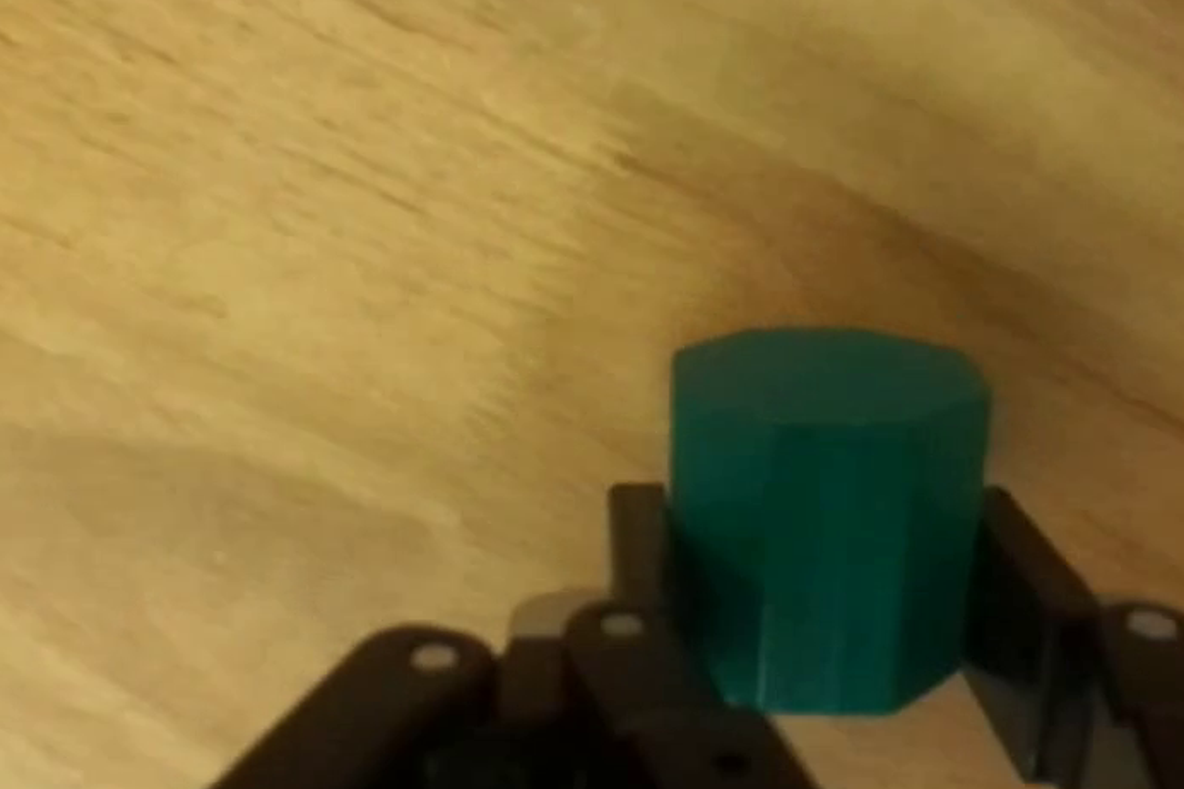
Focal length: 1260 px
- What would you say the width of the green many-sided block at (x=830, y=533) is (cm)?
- 4 centimeters.
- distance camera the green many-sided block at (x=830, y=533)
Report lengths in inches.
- 6 inches.
